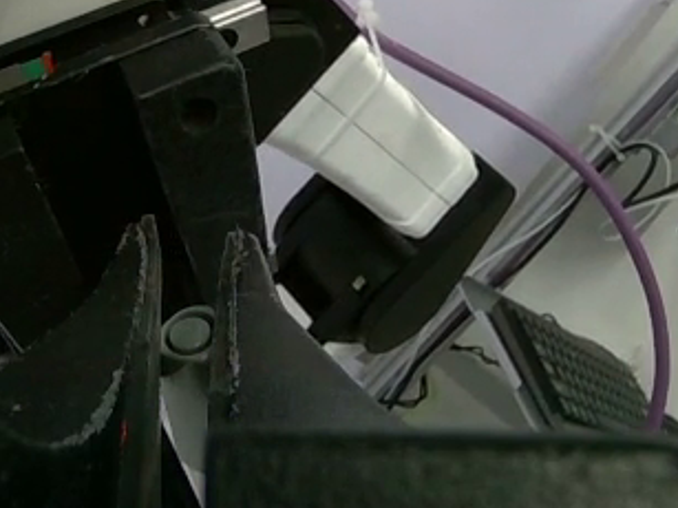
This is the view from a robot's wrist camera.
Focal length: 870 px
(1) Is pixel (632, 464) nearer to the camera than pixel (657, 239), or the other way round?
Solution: Pixel (632, 464)
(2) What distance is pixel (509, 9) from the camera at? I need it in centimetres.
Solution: Approximately 84.2 centimeters
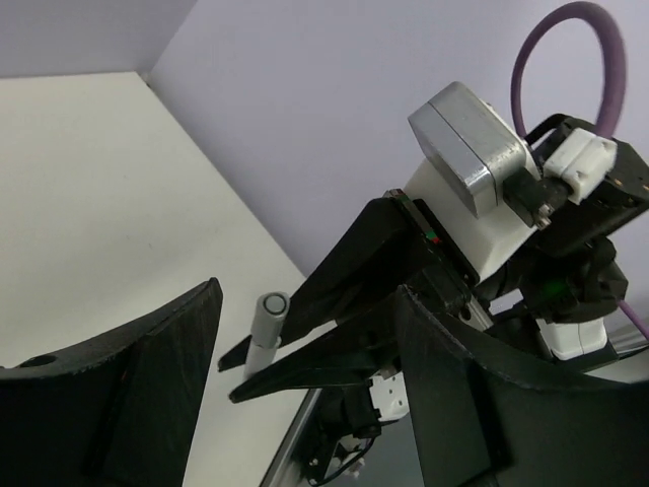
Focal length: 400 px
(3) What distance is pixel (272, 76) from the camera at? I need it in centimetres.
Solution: Approximately 77.0 centimeters
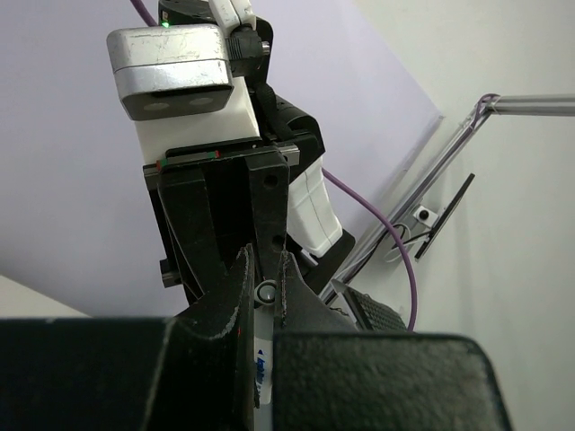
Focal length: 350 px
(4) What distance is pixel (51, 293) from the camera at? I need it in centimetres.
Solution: Approximately 73.2 centimeters
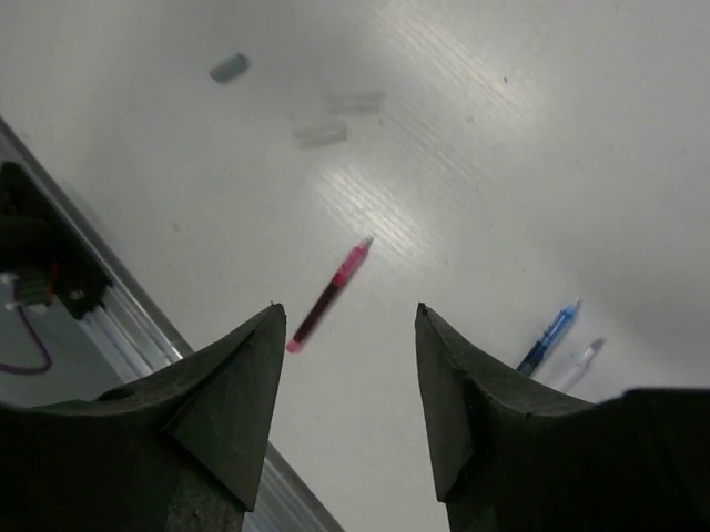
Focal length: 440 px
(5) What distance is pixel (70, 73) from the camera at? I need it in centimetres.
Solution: Approximately 45.5 centimeters
